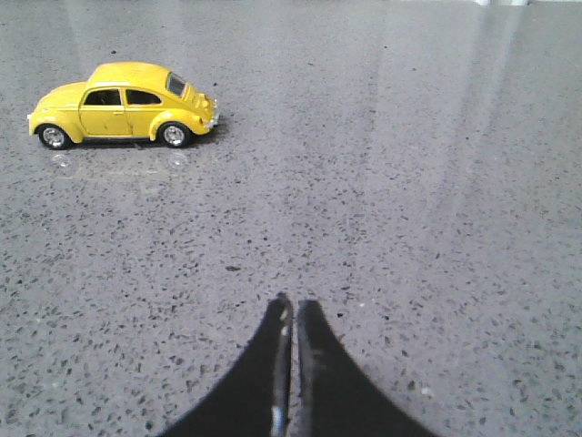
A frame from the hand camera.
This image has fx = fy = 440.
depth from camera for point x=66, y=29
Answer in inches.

18.2 inches

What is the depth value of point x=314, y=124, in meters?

0.301 meters

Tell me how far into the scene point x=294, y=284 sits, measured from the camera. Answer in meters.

0.184 meters

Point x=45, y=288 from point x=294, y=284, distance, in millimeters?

100 millimeters

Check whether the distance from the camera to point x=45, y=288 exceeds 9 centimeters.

yes

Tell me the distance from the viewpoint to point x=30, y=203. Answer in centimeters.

22.6 centimeters

